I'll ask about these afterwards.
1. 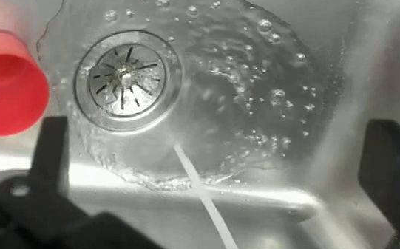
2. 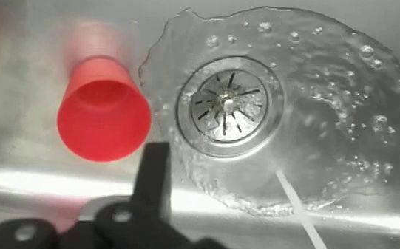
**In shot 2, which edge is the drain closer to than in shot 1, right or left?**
right

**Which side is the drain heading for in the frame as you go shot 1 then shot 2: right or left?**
right

